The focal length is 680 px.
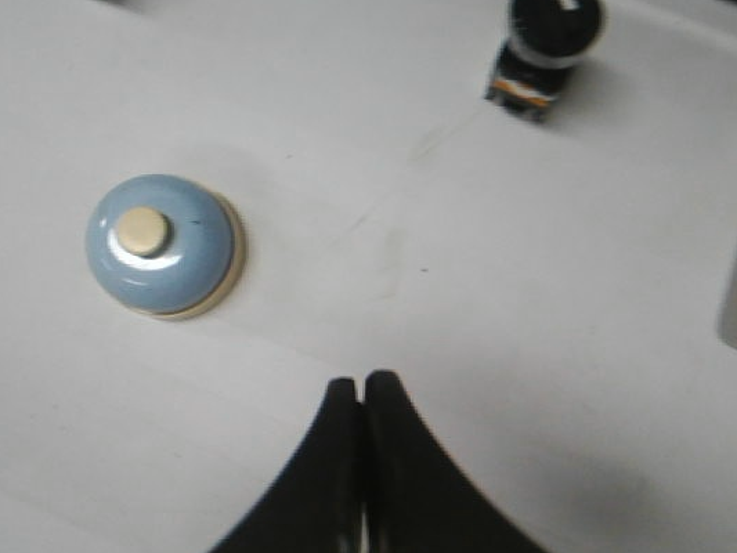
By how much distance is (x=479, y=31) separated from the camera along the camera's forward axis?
0.318 m

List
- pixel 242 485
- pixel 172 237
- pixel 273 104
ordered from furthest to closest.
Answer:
pixel 273 104 > pixel 242 485 > pixel 172 237

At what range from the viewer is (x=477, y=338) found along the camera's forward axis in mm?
300

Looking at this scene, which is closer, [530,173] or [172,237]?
[172,237]

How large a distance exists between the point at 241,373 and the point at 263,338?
0.018 m

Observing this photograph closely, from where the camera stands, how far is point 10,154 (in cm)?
31.0

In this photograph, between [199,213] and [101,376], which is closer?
[199,213]

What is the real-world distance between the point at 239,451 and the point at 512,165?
0.174 meters

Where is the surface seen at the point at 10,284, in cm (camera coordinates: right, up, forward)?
(-15.8, -0.3, 30.2)

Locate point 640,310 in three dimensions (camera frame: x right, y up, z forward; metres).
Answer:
(0.119, -0.015, 0.301)

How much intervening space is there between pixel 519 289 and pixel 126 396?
17.7 cm

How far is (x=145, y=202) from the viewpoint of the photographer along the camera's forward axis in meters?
0.270

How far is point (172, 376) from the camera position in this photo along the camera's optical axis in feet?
0.975

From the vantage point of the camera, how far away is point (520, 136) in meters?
0.312

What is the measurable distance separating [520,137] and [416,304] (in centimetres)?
9.1

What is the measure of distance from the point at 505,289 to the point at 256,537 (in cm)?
24.4

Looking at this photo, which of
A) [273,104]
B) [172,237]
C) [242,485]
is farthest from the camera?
[273,104]

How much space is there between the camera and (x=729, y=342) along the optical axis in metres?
0.294

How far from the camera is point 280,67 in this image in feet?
1.034

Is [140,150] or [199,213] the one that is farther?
[140,150]

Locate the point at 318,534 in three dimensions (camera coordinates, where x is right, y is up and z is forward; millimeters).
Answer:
(-5, -26, 71)

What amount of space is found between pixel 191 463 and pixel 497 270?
15.6 centimetres

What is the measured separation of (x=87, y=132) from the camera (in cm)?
31.1
